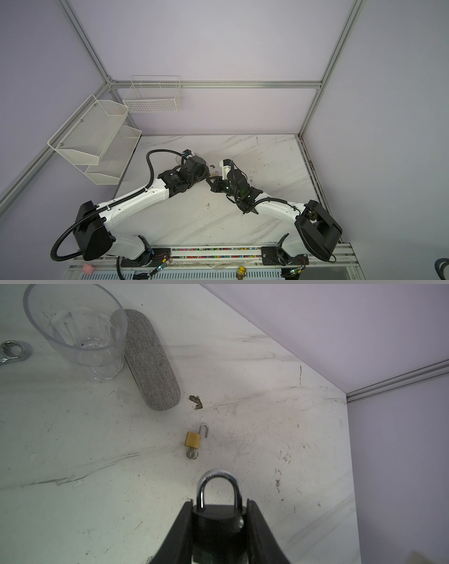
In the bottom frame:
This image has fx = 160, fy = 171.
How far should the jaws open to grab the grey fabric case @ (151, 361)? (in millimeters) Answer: Somewhere near 60 mm.
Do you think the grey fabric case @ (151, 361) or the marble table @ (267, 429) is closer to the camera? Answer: Pretty sure it's the grey fabric case.
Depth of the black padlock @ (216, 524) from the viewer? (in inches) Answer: The camera is 3.0 in from the black padlock @ (216, 524).
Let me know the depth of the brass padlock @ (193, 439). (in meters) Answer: I'd say 0.280 m.
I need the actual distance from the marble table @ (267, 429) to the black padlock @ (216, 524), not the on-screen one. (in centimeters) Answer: I get 33.0 cm.
